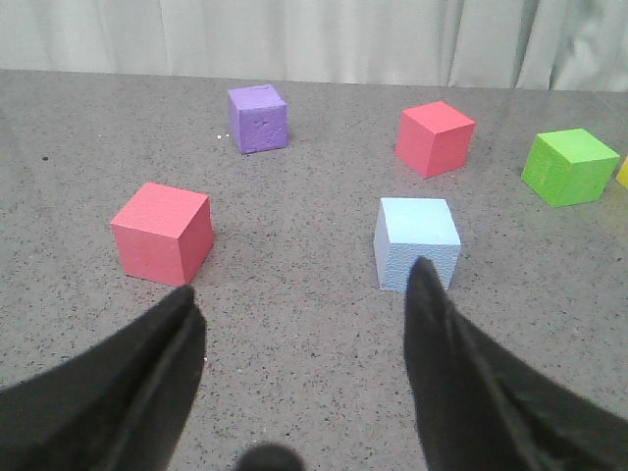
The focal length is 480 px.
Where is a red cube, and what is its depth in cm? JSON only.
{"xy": [435, 131], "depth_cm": 53.4}
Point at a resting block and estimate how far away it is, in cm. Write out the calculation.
Position in the image: (570, 166)
Edges: (531, 149), (604, 186)
Span in pixels = sqrt((604 - 531)**2 + (186 - 149)**2) = 82 px
Real span ~ 8.6 cm
Depth = focal length * real span / span in pixels = 480 * 8.6 / 82 = 50.3 cm
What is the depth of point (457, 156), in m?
0.57
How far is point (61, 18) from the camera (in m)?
0.72
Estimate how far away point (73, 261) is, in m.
0.45
